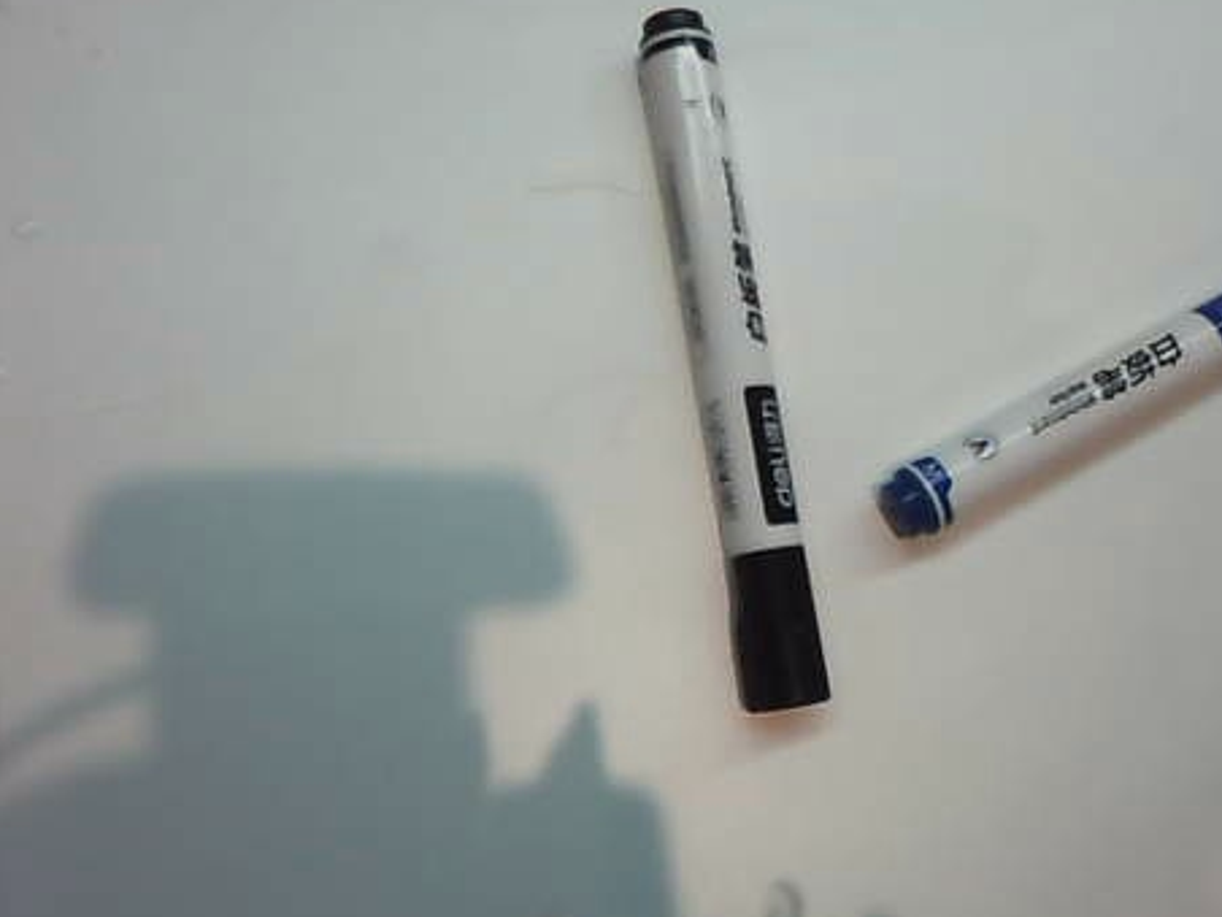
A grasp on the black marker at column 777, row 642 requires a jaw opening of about 1.5cm.
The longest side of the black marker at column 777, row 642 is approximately 14.5cm.
